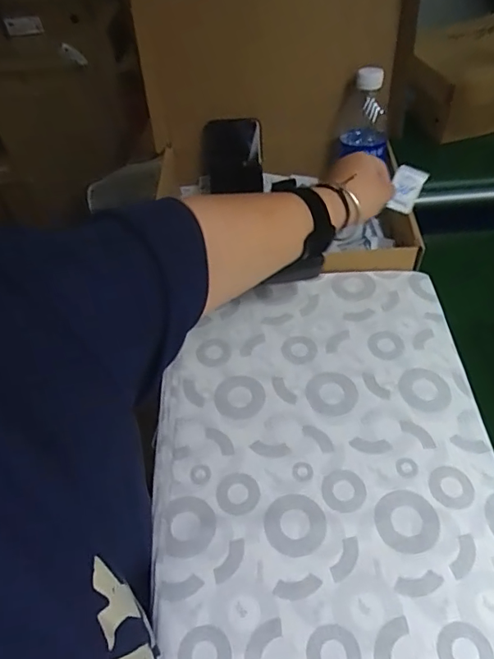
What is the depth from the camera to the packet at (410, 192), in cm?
51.9
